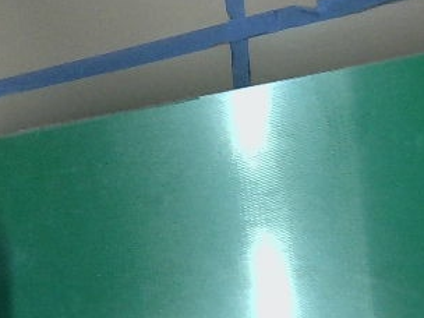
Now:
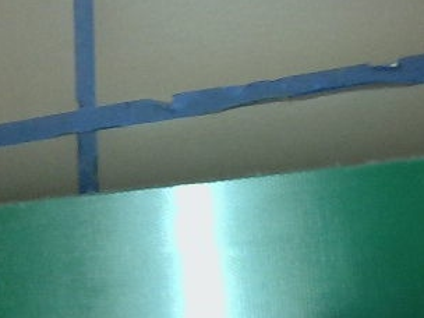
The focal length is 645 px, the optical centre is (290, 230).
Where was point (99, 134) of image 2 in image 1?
[250, 42]
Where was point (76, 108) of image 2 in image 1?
[226, 20]
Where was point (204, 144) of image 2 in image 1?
[348, 42]
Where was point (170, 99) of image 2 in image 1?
[315, 4]
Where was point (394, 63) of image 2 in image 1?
out of view
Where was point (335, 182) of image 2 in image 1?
out of view
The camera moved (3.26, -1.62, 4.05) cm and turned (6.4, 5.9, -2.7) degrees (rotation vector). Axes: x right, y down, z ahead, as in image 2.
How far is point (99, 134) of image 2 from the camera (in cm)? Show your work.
Same point in image 1: (250, 42)
Lens distortion: small
Corrected for the turn = (250, 42) rotated by (-6.4, -5.9, 2.7) degrees = (192, 113)
Parallax in x = 192 - 99 = 93 px
Pixels from centre = 192 - 290 = -98 px
Depth = (focal length · move right - pixels from centre · move ahead) / parallax = (645 · 3.26 - (-98) · 4.05) / 93 = (2102.7 - (-396.9)) / 93 = 2499.6 / 93 = 26.9 cm
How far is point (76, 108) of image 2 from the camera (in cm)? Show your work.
Same point in image 1: (226, 20)
Lens distortion: small
Corrected for the turn = (226, 20) rotated by (-6.4, -5.9, 2.7) degrees = (169, 91)
Parallax in x = 169 - 76 = 93 px
Pixels from centre = 169 - 290 = -121 px
Depth = (focal length · move right - pixels from centre · move ahead) / parallax = (645 · 3.26 - (-121) · 4.05) / 93 = (2102.7 - (-490.05)) / 93 = 2592.75 / 93 = 27.9 cm
